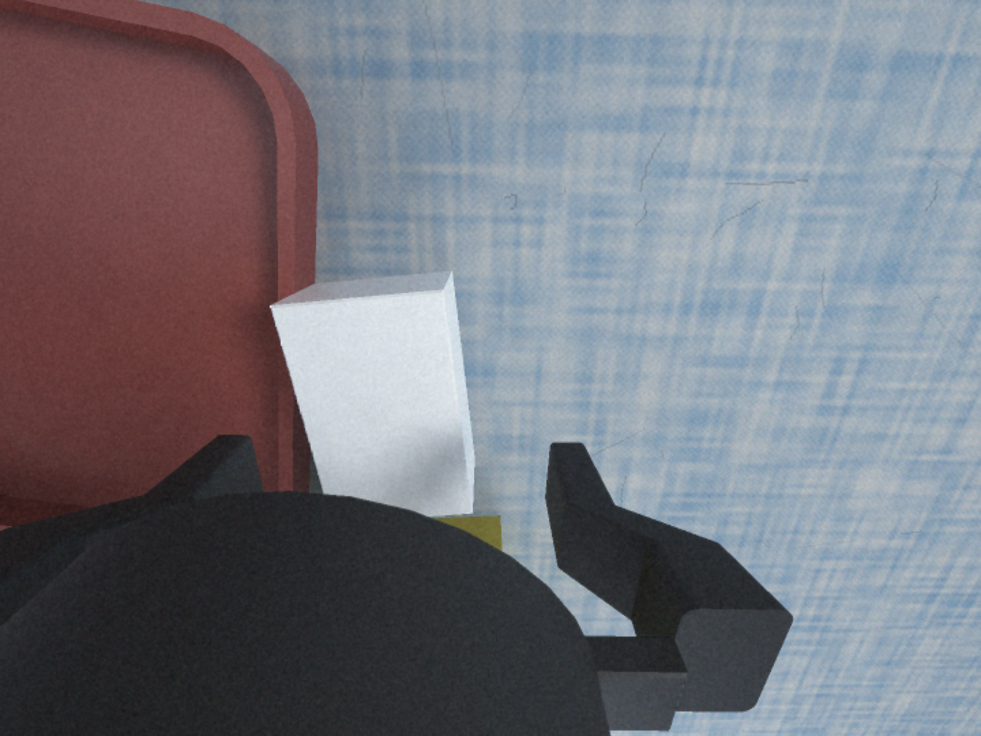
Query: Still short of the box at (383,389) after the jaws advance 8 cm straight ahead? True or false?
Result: false
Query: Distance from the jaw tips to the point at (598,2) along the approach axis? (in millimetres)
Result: 74 mm
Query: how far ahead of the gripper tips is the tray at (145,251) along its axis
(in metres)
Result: 0.068 m
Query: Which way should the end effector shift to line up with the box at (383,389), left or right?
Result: left
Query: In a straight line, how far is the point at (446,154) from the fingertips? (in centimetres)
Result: 10.7 cm
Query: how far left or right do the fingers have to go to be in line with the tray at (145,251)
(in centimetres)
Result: 10.3 cm to the left
